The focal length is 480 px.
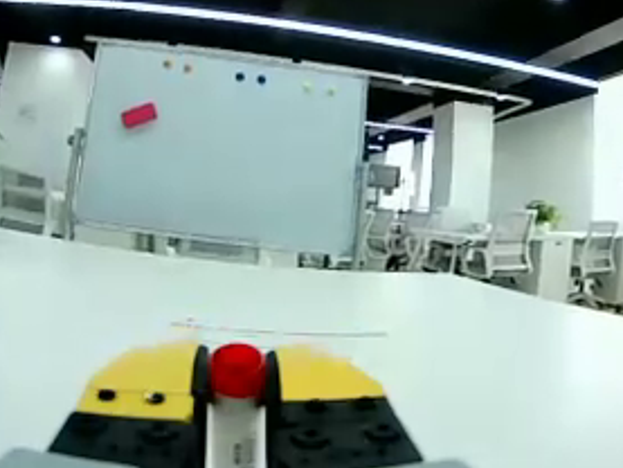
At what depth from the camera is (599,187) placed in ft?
17.750

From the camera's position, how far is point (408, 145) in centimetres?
645.3

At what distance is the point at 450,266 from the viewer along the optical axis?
169.51 inches

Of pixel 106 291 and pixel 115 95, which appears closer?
pixel 106 291

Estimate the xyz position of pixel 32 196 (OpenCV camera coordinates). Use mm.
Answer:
(-2197, -205, 3305)

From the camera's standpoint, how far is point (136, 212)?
4.489 feet

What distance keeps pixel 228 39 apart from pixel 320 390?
542.3cm

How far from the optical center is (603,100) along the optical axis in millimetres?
5332

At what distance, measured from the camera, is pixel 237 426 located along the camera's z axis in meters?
0.112

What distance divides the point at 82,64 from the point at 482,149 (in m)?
5.566

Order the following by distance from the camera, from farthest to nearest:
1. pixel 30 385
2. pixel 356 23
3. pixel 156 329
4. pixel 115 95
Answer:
pixel 356 23, pixel 115 95, pixel 156 329, pixel 30 385

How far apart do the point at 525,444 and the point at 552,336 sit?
34.8 centimetres

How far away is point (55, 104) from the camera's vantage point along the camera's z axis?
4575mm

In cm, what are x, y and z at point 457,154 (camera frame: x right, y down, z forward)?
(212.5, -106.5, 657.0)

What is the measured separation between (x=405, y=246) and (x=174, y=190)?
14.422 feet

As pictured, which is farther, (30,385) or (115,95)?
(115,95)

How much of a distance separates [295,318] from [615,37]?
5.230 m

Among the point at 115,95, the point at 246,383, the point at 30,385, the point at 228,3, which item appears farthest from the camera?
the point at 228,3

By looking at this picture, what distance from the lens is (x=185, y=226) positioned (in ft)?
4.615

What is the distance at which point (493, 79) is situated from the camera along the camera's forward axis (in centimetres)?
594.5

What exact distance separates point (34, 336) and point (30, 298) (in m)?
0.155

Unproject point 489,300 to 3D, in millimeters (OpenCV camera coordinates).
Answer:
(349, 144, 889)

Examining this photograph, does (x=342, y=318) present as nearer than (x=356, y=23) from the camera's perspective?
Yes
